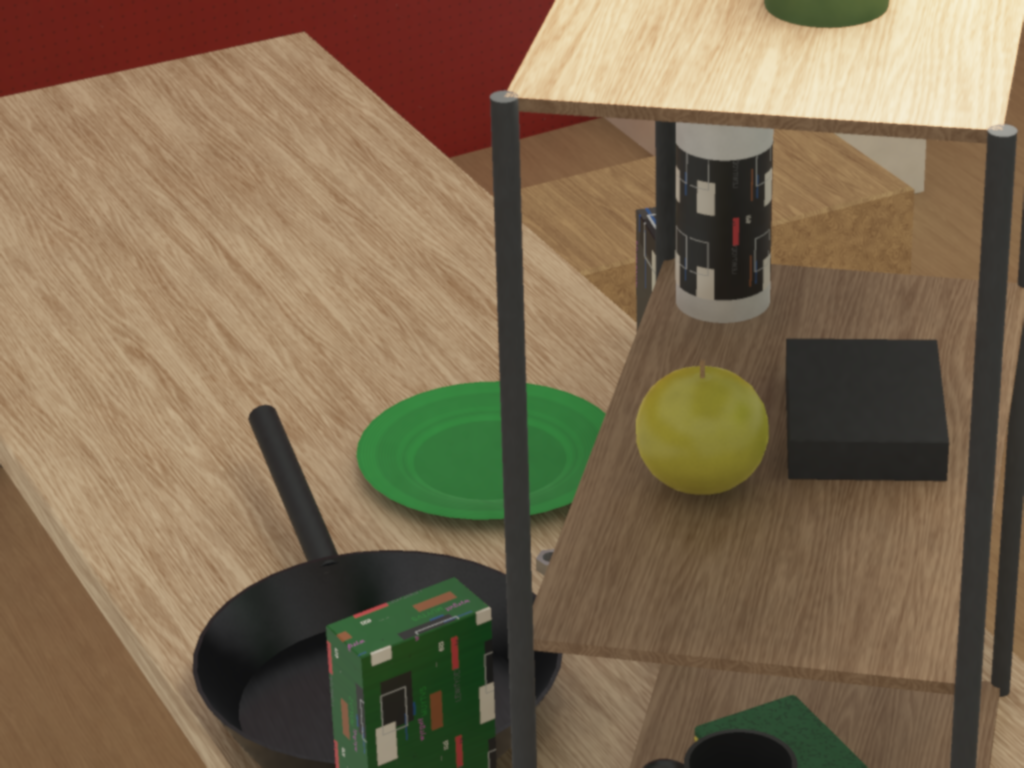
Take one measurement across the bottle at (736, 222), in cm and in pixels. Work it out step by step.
Real size ≈ 5.6 cm
Opposite edges: (676, 222), (771, 222)
Size in the image = 771 - 676 = 95 px
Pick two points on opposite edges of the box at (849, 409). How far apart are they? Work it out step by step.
Real size ≈ 8.6 cm
Opposite edges: (786, 409), (944, 409)
Size in the image = 944 - 786 = 158 px
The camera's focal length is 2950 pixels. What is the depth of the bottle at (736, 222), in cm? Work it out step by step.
Distance = focal length * real size / size in the image = 2950 * 5.6 / 95 = 173.9 cm
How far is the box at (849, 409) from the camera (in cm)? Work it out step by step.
Distance = focal length * real size / size in the image = 2950 * 8.6 / 158 = 160.6 cm
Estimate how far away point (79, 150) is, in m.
2.681
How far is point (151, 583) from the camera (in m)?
2.062
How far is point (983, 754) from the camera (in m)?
1.856
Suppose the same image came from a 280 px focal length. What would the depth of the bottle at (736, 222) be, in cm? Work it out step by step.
Distance = focal length * real size / size in the image = 280 * 5.6 / 95 = 16.5 cm
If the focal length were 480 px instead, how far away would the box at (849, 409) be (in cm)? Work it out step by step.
Distance = focal length * real size / size in the image = 480 * 8.6 / 158 = 26.1 cm
